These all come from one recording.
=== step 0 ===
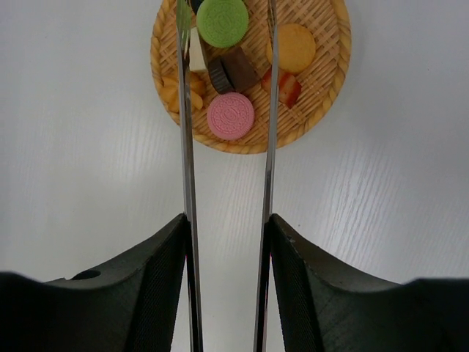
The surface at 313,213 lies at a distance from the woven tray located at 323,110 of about 4.0 inches.
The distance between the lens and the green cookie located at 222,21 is 9.4 inches.
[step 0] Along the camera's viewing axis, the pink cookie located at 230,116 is 10.3 inches out.
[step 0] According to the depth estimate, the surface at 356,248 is 11.1 inches from the camera.
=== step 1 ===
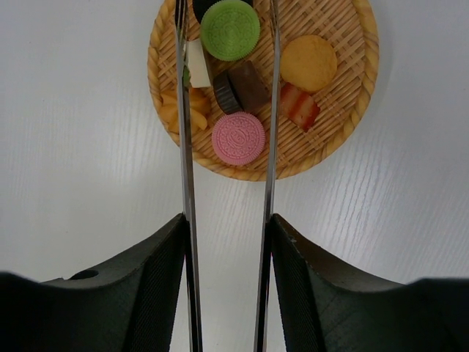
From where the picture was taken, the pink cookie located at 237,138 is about 9.2 inches away.
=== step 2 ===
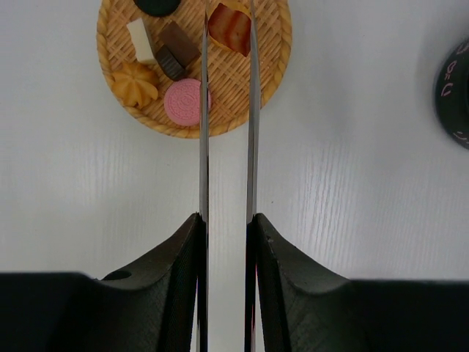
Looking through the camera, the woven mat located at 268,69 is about 10.2 inches away.
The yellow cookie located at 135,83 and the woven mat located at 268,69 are 4.7 inches apart.
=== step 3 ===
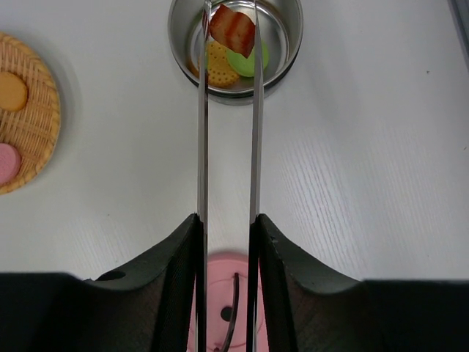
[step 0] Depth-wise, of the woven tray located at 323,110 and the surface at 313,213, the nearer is the woven tray located at 323,110.
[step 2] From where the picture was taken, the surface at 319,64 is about 10.7 inches away.
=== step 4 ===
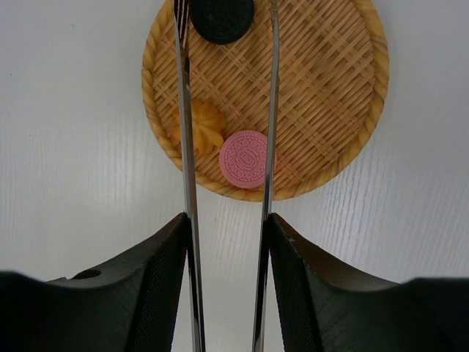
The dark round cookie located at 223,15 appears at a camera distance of 7.8 inches.
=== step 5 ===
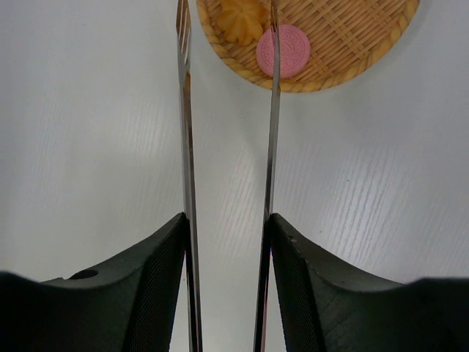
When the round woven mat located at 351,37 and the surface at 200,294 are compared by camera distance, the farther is the surface at 200,294.
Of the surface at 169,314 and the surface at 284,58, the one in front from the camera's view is the surface at 169,314.
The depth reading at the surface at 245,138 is 10.6 inches.
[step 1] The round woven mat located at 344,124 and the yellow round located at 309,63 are 2.1 inches apart.
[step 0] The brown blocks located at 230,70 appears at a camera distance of 9.8 inches.
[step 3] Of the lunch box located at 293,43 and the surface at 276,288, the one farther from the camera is the lunch box located at 293,43.
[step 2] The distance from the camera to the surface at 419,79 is 10.5 inches.
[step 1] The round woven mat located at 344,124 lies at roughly 8.5 inches from the camera.
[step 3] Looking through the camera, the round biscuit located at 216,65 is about 11.5 inches away.
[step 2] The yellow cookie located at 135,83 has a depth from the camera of 10.0 inches.
